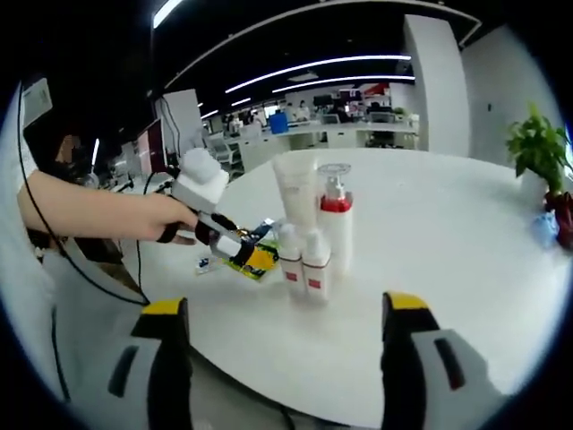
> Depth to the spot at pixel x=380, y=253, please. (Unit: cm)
approx. 29.1 cm
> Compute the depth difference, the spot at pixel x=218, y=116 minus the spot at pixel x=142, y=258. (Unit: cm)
approx. 457.8 cm
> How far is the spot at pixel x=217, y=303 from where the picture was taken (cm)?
approx. 26.3 cm
